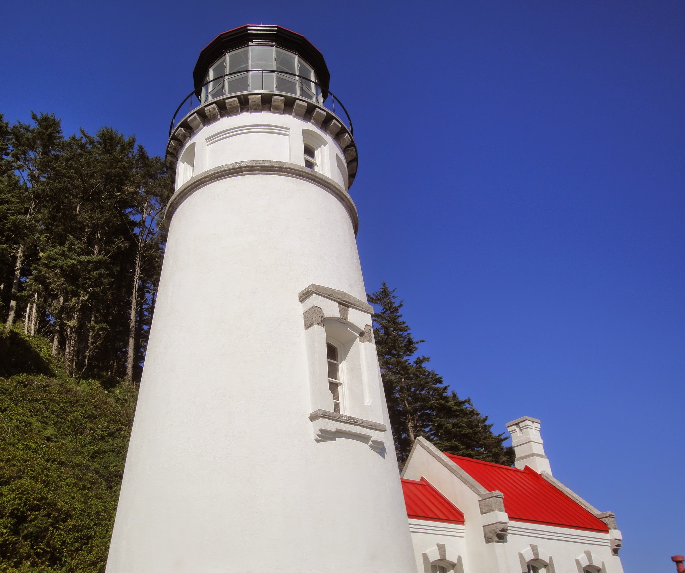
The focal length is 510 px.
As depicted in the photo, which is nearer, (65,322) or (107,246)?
(65,322)

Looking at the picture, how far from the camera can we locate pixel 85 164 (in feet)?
85.7

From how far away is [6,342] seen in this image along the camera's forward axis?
19.8 metres

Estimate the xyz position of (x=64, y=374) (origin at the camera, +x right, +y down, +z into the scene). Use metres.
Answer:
(-11.81, 3.75, 21.86)

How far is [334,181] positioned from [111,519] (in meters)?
10.1

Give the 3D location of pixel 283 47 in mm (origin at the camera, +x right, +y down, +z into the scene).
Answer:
(-1403, -5686, 12234)

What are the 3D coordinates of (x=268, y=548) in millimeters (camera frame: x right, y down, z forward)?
(-840, 2975, 5859)

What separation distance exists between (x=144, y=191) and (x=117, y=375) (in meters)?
10.3

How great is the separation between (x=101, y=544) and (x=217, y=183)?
353 inches

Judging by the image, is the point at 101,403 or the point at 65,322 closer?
the point at 101,403

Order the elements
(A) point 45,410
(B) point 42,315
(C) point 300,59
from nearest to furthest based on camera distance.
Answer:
1. (C) point 300,59
2. (A) point 45,410
3. (B) point 42,315

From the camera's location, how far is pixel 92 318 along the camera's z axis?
24766 mm

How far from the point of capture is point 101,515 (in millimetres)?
12922

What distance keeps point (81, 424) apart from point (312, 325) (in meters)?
13.7

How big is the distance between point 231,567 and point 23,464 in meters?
9.74

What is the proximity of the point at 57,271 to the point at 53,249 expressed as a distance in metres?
1.21

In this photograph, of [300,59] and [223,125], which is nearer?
[223,125]

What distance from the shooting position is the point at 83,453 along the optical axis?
15.9 metres

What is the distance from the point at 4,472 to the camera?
1169 cm

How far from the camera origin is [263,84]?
11.5 m

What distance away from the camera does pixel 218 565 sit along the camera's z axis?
581 centimetres

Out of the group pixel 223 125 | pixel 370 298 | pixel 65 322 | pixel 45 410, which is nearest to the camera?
pixel 223 125

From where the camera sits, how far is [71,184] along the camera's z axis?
26.1 meters
